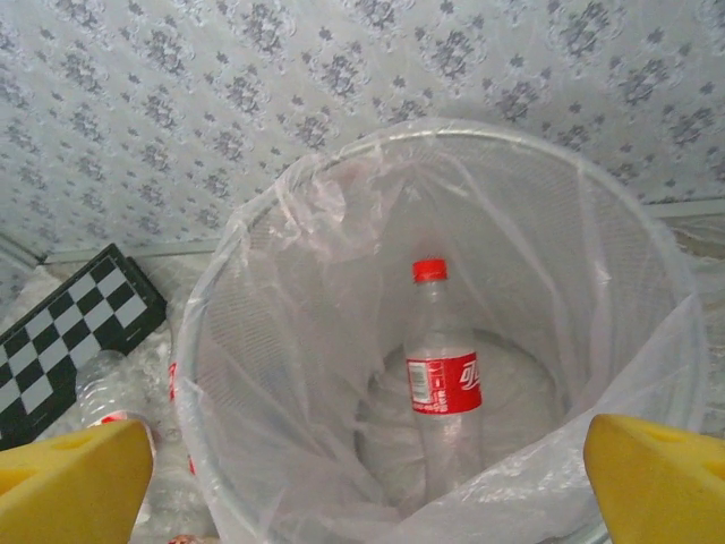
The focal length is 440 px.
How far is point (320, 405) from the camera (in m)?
0.374
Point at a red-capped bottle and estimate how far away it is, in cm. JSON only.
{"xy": [442, 385], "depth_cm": 36.5}
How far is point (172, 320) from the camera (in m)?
0.652
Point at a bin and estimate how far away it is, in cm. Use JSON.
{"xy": [227, 340], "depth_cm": 26.6}
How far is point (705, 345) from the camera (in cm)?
18.1
